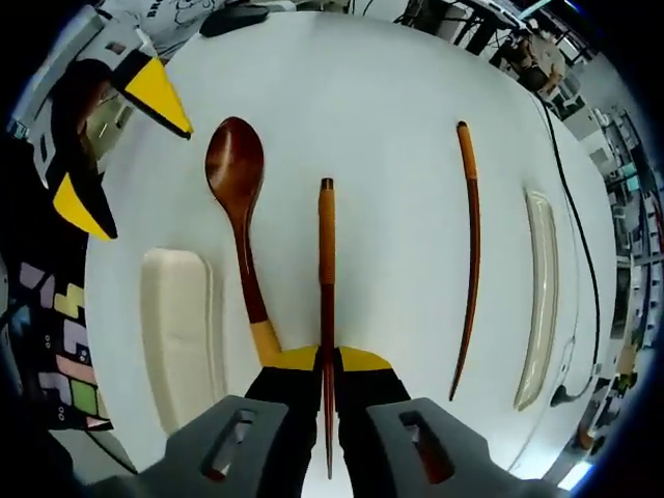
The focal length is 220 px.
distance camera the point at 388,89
Approximately 14.8 centimetres.
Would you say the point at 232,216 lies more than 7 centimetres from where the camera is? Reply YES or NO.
YES
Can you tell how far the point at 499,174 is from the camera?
Maybe 14.7 centimetres.
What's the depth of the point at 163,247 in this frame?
It's about 11.8 centimetres away.
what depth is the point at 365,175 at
The depth is 13.4 centimetres.
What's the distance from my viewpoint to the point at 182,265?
Estimated at 11.7 centimetres.
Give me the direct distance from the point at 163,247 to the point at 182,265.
Roughly 2.2 centimetres.
